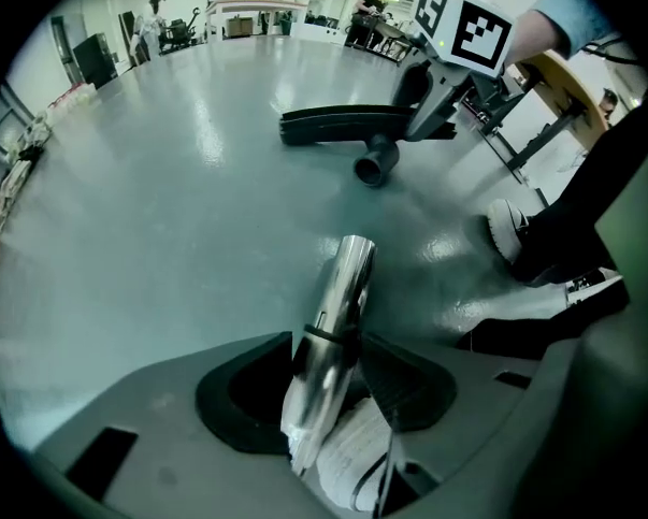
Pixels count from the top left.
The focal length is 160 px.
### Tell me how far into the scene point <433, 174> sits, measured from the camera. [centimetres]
About 21.6 centimetres.

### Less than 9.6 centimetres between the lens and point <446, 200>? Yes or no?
No

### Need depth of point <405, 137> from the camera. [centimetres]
I'd estimate 17.5 centimetres.

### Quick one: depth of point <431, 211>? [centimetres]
Estimated at 19.5 centimetres.

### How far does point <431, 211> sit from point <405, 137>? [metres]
It's about 0.110 metres.

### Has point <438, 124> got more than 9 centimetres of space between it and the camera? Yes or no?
Yes

